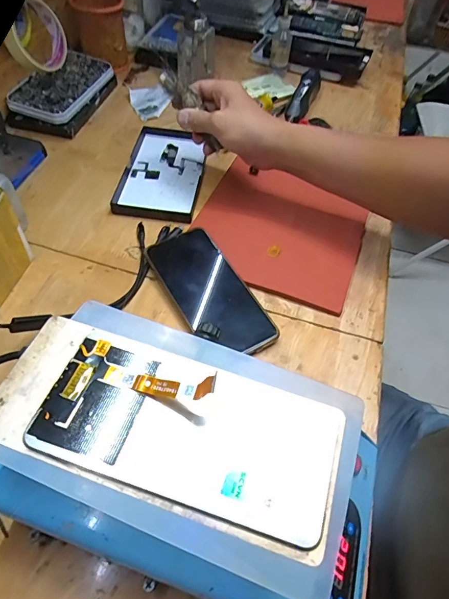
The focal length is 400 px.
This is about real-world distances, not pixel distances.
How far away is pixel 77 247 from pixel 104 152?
0.180 m

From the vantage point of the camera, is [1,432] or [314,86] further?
[314,86]

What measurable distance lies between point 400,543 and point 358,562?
164 millimetres

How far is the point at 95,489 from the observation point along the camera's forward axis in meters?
0.199

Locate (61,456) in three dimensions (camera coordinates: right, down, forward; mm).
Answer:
(-83, 80, 205)

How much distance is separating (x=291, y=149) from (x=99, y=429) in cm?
34.4

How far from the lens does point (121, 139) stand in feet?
1.926

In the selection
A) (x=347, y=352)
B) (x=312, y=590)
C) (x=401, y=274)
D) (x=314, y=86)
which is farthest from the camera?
(x=401, y=274)

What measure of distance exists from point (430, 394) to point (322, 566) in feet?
3.996

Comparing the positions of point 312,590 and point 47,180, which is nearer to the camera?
point 312,590

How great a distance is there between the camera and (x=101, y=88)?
0.636 m

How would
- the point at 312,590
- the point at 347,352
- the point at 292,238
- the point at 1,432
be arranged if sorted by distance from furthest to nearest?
the point at 292,238 → the point at 347,352 → the point at 1,432 → the point at 312,590

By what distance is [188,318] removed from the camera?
1.353 feet

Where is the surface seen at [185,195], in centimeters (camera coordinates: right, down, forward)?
(-5.0, -13.3, 52.0)

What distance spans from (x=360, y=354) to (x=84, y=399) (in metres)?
0.286

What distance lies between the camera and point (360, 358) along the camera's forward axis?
15.96 inches

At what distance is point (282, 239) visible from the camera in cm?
48.6

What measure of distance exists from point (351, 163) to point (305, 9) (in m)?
0.574

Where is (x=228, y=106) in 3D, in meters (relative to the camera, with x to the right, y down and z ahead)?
(0.005, -0.214, 0.450)

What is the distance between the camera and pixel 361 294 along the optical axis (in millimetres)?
456

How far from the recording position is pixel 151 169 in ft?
1.817

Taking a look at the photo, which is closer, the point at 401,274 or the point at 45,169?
the point at 45,169

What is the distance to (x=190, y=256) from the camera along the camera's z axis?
1.465ft
